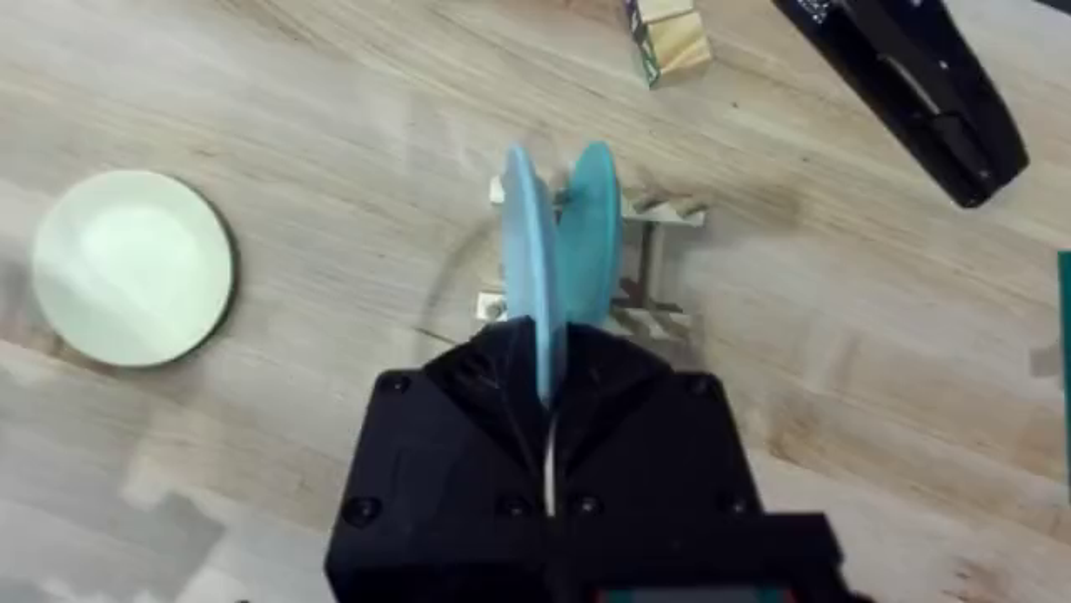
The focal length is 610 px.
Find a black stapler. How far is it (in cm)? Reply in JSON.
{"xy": [894, 47], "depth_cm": 33.1}
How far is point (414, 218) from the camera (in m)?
0.369
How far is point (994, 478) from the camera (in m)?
0.383
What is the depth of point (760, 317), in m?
0.376
